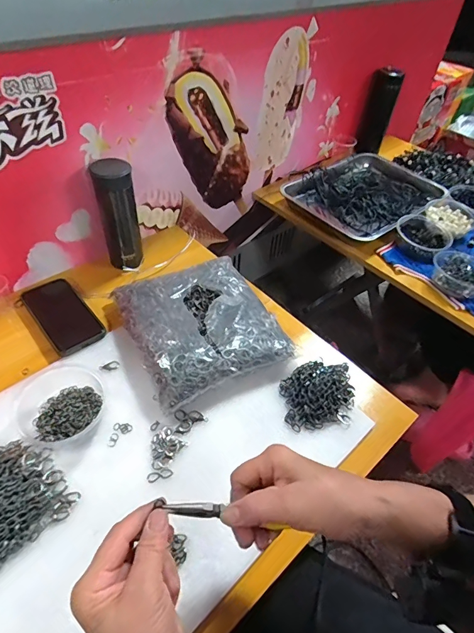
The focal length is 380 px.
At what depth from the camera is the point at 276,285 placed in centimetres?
133.5

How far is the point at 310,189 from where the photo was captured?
3.055 feet

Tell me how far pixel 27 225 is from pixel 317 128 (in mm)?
714

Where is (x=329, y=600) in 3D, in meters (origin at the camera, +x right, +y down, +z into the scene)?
(0.107, 0.331, 0.440)

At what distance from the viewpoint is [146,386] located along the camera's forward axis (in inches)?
21.90

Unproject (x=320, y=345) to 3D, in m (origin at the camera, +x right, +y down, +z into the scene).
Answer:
(0.141, 0.049, 0.633)

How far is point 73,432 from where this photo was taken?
491mm

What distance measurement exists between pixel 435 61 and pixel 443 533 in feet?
4.12

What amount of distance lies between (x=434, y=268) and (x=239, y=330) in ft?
1.38

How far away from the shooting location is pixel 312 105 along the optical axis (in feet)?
2.94

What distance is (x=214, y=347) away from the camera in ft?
1.79

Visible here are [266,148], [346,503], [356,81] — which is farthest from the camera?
[356,81]

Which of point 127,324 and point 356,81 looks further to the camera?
point 356,81

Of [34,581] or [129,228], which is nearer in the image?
[34,581]

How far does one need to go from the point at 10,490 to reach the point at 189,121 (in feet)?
2.18

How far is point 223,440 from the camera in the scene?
0.51 meters

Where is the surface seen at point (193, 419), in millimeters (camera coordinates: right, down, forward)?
(-61, 143, 525)

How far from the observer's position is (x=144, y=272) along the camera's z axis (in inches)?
28.62

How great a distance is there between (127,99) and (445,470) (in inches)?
42.52

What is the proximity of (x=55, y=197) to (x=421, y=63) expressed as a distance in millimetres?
1112

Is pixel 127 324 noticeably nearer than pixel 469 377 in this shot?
Yes

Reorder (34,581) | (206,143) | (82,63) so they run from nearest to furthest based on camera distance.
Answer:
1. (34,581)
2. (82,63)
3. (206,143)

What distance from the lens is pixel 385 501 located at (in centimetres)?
31.1
